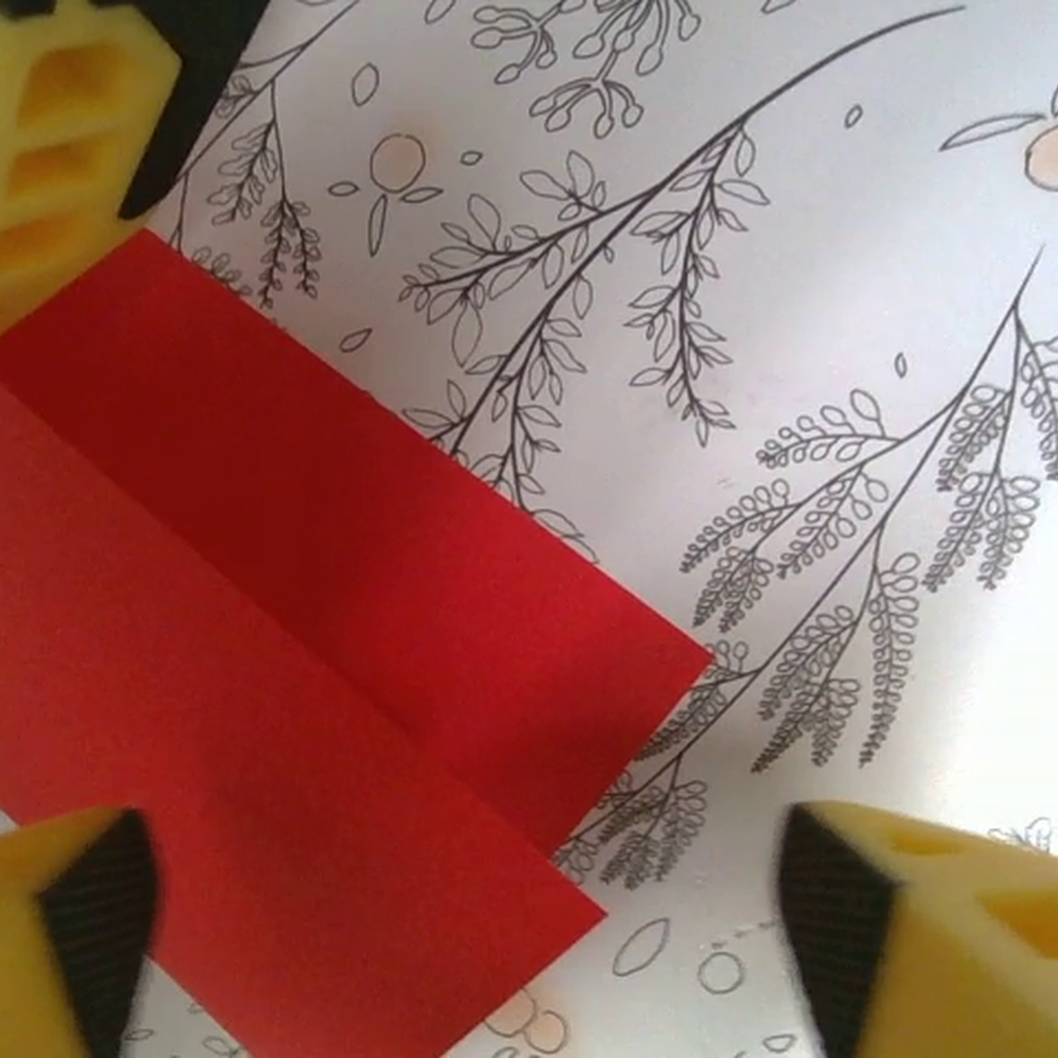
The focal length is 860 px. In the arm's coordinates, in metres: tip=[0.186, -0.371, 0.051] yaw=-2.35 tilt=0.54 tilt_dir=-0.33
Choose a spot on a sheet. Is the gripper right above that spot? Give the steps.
Sheet: pixel (776, 285)
Going straight down, the gripper lands at: (522, 767)
Offset right in the image ≈ 0.037 m
Offset up in the image ≈ 0.068 m
Image right, in the arm's axes = (cos(yaw), sin(yaw)) = (cos(-2.35), sin(-2.35)) = (-0.703, -0.711)
Image up, in the arm's axes = (-sin(yaw), cos(yaw)) = (0.711, -0.703)
Move = offset right · image right + offset up · image up = 0.037 · (-0.703, -0.711) + 0.068 · (0.711, -0.703) = (0.022, -0.074) m
Target = tip + move = (0.186, -0.371) + (0.022, -0.074) = (0.208, -0.445) m
Length of the move = √(0.022² + (-0.074)²) = 0.077 m
Lined up (within 0.02 m)? 0.077 ≥ 0.02, so no
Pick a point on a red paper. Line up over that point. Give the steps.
Red paper: pixel (532, 673)
Going straight down, the gripper lands at: (522, 767)
Offset right in the image ≈ 0.002 m
Offset up in the image ≈ 0.014 m
Image right, in the arm's axes = (cos(yaw), sin(yaw)) = (cos(-2.35), sin(-2.35)) = (-0.703, -0.711)
Image up, in the arm's axes = (-sin(yaw), cos(yaw)) = (0.711, -0.703)
Move = offset right · image right + offset up · image up = 0.002 · (-0.703, -0.711) + 0.014 · (0.711, -0.703) = (0.009, -0.011) m
Target = tip + move = (0.186, -0.371) + (0.009, -0.011) = (0.195, -0.382) m
Length of the move = √(0.009² + (-0.011)²) = 0.014 m
Lined up before moving (within 0.02 m)? 0.014 < 0.02, so yes
